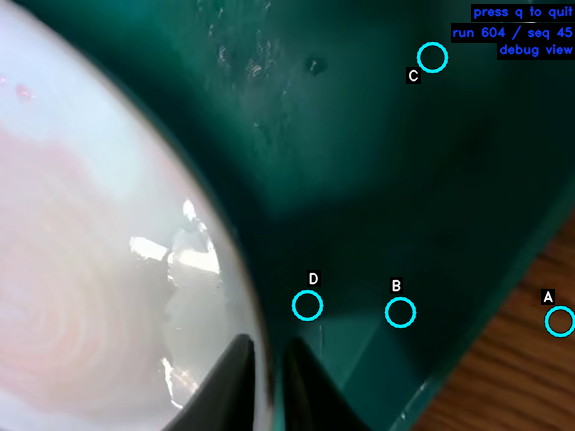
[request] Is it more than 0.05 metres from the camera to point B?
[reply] yes
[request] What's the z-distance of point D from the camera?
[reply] 0.101 metres
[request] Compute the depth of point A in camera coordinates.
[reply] 0.099 metres
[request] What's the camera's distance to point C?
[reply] 0.074 metres
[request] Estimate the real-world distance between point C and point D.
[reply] 0.063 metres
